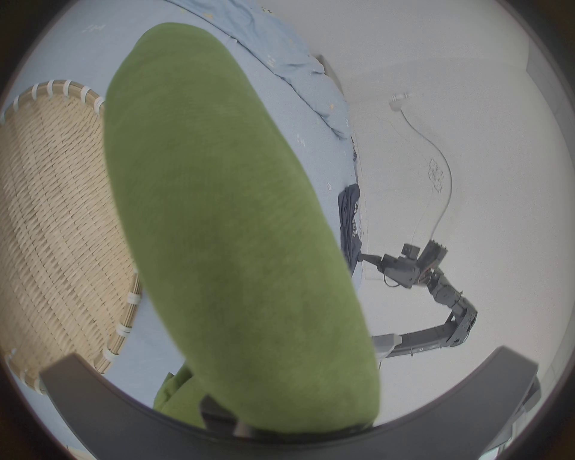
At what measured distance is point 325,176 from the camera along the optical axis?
578 mm

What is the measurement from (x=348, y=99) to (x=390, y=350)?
179.6 cm

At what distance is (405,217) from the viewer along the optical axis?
851 millimetres

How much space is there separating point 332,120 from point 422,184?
0.706 meters

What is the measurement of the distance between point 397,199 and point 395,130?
0.522m

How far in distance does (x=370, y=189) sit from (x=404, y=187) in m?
0.236

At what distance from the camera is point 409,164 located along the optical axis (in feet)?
2.705

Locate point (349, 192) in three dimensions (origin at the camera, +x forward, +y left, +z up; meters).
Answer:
(0.757, -0.323, 0.198)

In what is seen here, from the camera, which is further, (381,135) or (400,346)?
(381,135)

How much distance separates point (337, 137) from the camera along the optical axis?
0.788 m

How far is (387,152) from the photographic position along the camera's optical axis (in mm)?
915

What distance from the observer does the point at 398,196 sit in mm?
882

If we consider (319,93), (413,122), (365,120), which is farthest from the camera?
(365,120)

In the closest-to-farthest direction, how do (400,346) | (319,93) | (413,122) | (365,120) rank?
(400,346) → (319,93) → (413,122) → (365,120)

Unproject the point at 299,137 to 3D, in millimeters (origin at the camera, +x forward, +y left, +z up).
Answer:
(440, -37, 292)

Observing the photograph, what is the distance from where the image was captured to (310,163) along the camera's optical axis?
0.484m

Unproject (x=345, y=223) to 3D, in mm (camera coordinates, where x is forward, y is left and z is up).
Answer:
(705, -275, 31)

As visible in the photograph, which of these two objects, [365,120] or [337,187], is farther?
[365,120]

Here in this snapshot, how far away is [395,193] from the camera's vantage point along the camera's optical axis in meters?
0.894

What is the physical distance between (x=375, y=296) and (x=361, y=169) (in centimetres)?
92.4

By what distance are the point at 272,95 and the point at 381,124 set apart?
104.3cm

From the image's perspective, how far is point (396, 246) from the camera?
0.881 metres

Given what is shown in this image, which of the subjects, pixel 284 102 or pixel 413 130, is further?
pixel 413 130
